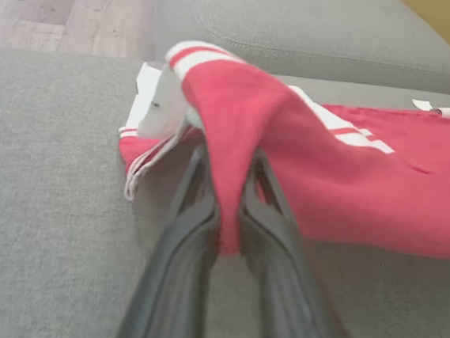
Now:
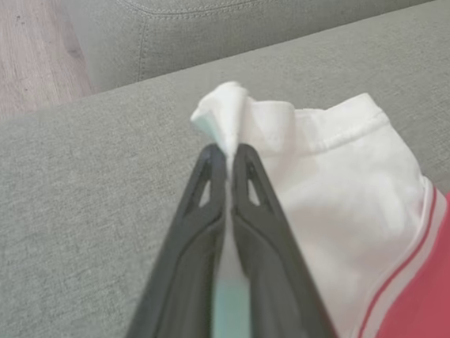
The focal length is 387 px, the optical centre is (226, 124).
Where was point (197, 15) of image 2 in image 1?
[248, 47]
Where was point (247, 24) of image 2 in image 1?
[281, 66]
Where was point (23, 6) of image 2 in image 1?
[120, 24]
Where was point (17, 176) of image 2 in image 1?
[114, 73]
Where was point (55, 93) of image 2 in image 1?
hidden
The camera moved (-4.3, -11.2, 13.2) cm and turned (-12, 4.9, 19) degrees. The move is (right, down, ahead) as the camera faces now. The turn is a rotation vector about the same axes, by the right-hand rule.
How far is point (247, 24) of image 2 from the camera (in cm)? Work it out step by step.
Match in image 1: (281, 66)
Lens distortion: small
With the camera's turn undone = (281, 66) rotated by (12, -4.9, -19) degrees = (213, -29)
Parallax in y = -29 - 24 = -53 px
Pixels from centre = -29 - 124 = -153 px
Depth = (focal length × move down - pixels from centre × move ahead) / parallax = (387 × (-11.2) - (-153) × 13.2) / (-53) = (-4334.4 - (-2019.6)) / (-53) = -2314.8 / (-53) = 43.7 cm
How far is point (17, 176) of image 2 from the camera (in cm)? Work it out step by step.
Match in image 1: (114, 73)
Lens distortion: small
With the camera's turn undone = (114, 73) rotated by (12, -4.9, -19) degrees = (47, 34)
Parallax in y = 34 - 176 = -142 px
Pixels from centre = 34 - 124 = -90 px
Depth = (focal length × move down - pixels from centre × move ahead) / parallax = (387 × (-11.2) - (-90) × 13.2) / (-142) = (-4334.4 - (-1188)) / (-142) = -3146.4 / (-142) = 22.2 cm
